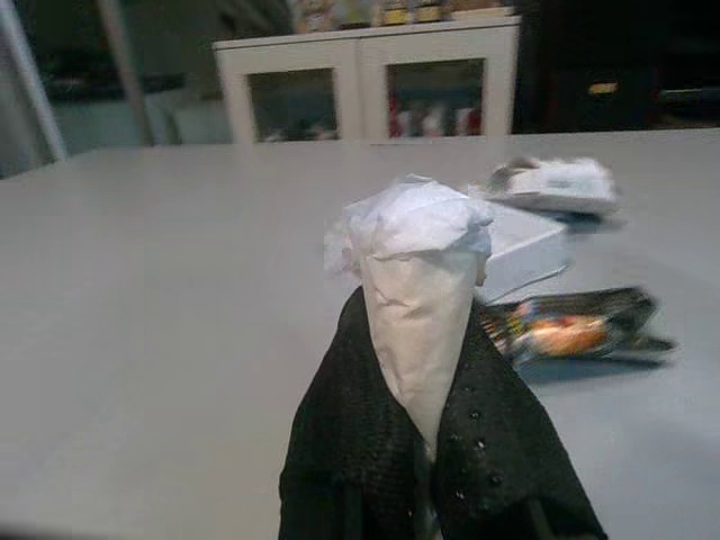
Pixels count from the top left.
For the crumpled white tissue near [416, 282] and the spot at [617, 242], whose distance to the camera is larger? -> spot at [617, 242]
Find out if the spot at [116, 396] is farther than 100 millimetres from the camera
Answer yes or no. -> yes
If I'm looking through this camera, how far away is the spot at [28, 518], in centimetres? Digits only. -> 18.2
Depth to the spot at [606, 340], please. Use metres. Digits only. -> 0.225
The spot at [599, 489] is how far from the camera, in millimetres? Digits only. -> 175
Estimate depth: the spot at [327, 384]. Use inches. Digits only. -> 2.6
